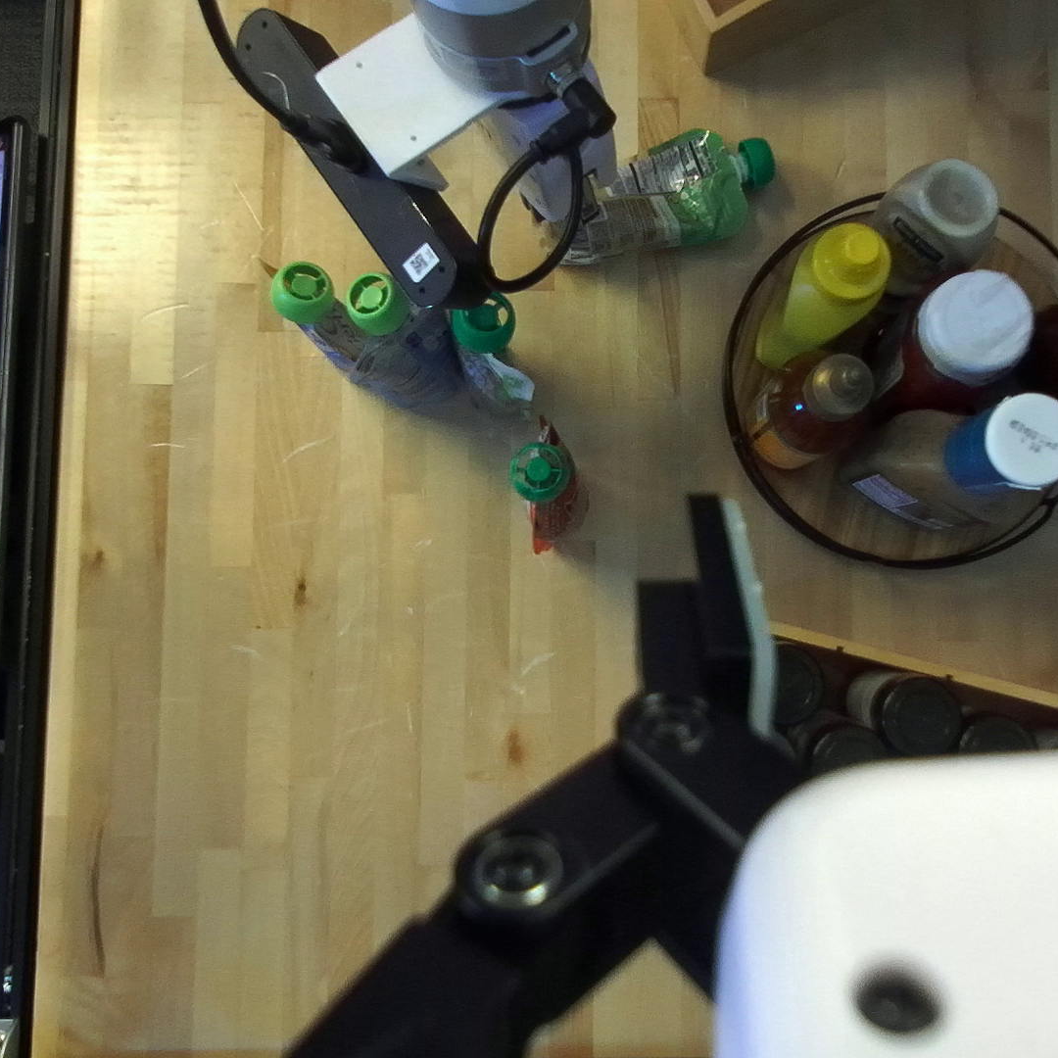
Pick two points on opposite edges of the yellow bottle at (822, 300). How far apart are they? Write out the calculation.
True span ≈ 4.2 cm
Endpoints: (794, 272), (848, 326)
Span in the image = √((848 - 794)² + (326 - 272)²) = 76 px
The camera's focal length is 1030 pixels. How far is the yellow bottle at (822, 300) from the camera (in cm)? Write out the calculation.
Depth = focal length × true span / span in the image = 1030 × 4.2 / 76 = 56.9 cm
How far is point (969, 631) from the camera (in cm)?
67.7
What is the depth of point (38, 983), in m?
0.66
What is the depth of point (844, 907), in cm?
8.0
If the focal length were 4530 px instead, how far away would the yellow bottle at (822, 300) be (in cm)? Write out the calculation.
Depth = focal length × true span / span in the image = 4530 × 4.2 / 76 = 250.3 cm
